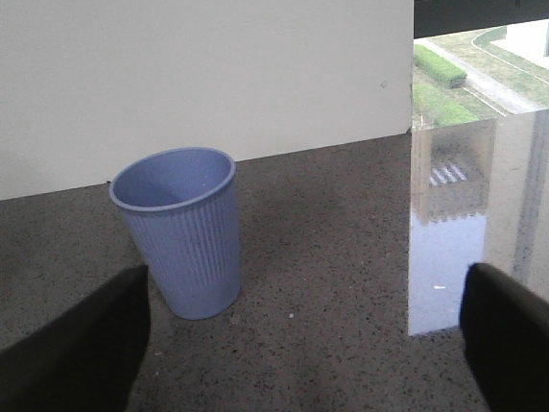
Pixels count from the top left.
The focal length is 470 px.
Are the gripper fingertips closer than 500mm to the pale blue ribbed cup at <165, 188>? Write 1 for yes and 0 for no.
1
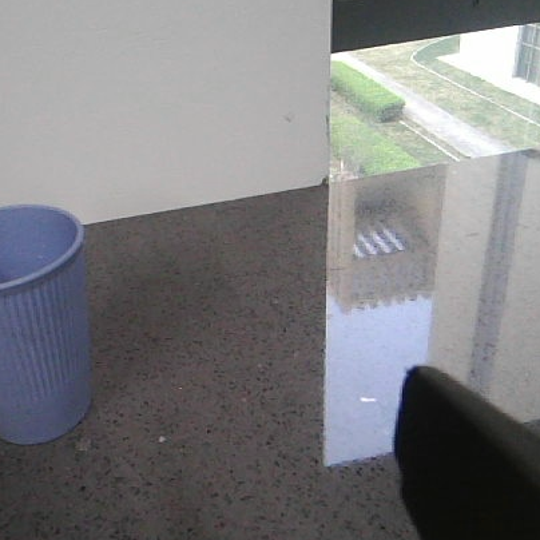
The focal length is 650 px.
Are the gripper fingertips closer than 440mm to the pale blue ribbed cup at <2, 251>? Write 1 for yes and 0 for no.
1
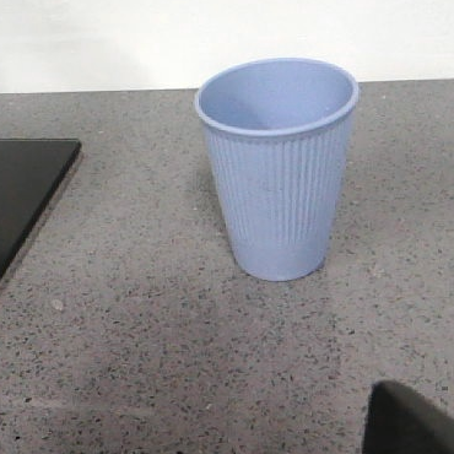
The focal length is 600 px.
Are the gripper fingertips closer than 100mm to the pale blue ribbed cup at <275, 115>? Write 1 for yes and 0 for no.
0
